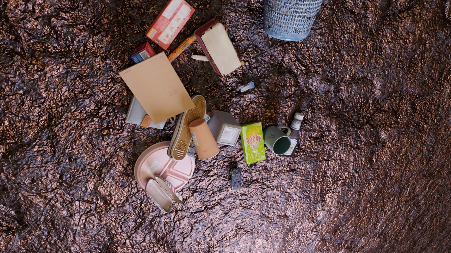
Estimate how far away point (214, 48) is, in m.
0.98
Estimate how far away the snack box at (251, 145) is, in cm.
127.1
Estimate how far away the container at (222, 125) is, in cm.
115.9
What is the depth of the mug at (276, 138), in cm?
127.6
